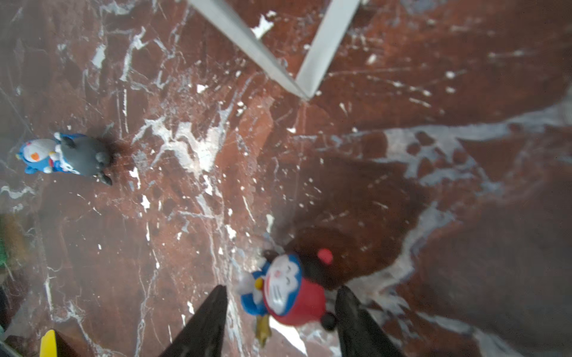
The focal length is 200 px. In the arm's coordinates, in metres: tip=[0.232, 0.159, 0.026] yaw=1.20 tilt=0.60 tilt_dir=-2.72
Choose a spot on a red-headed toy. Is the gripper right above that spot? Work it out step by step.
Red-headed toy: pixel (291, 293)
Going straight down, the gripper lands at: (276, 294)
Error right in the image ≈ 0.010 m
Error up in the image ≈ 0.007 m
Image right, in the arm's axes = (cos(yaw), sin(yaw)) = (cos(1.20), sin(1.20)) = (0.362, 0.932)
Image up, in the arm's axes = (-sin(yaw), cos(yaw)) = (-0.932, 0.362)
Move = error right * image right + error up * image up = 0.010 * (0.362, 0.932) + 0.007 * (-0.932, 0.362) = (-0.003, 0.012) m
Goal = tip + move = (0.232, 0.159) + (-0.003, 0.012) = (0.229, 0.171) m
Length of the move = sqrt((-0.003)^2 + 0.012^2) = 0.012 m
Lined up (within 0.02 m)? 0.012 < 0.02, so yes
